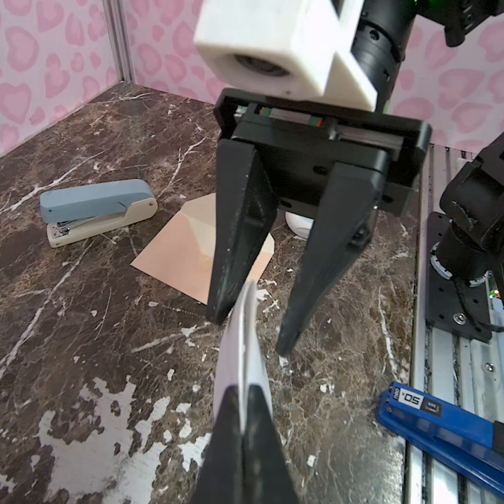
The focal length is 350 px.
The gap between the jaw tips and the blue-grey stapler located at (84, 212) is about forty-three centimetres.
Laterally, the envelope located at (173, 259) lies away from the gripper tips by nine centimetres left.
Depth-wise, along the approach, the envelope located at (173, 259) lies in front of the fingers by thirty-three centimetres.
